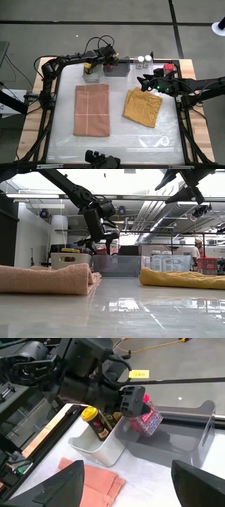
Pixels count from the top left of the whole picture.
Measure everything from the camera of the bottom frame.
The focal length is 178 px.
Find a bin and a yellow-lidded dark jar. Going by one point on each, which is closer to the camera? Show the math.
Bin: at (167, 443), depth ≈ 44.0 cm
Yellow-lidded dark jar: at (96, 423), depth ≈ 50.0 cm
Compare the depths: 44.0 < 50.0
Answer: bin
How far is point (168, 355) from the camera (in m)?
2.51
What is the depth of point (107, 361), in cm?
35.3
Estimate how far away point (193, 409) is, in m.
0.42
